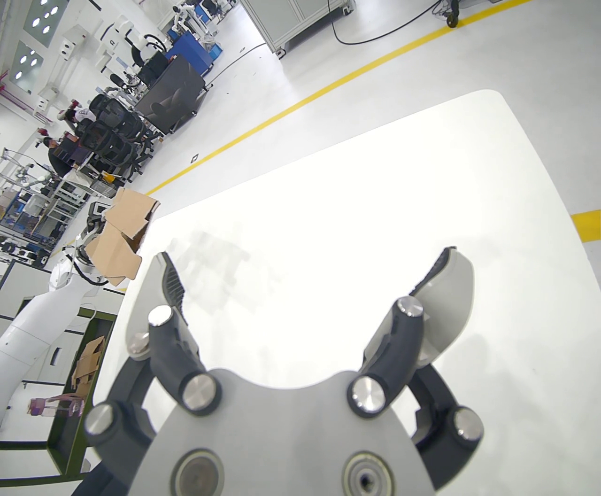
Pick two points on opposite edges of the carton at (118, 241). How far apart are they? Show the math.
Actual size ≈ 15.8 cm
Endpoints: (105, 277), (136, 192)
Apparent size = √((136 − 105)² + (277 − 192)²) = 90 px
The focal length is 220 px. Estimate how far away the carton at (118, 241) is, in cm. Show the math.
Depth = focal length × actual size / apparent size = 220 × 15.8 / 90 = 38.6 cm
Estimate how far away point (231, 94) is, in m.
3.04
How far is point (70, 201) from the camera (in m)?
4.17
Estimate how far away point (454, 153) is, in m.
0.32
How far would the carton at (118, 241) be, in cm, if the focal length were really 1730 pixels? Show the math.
Depth = focal length × actual size / apparent size = 1730 × 15.8 / 90 = 303.7 cm
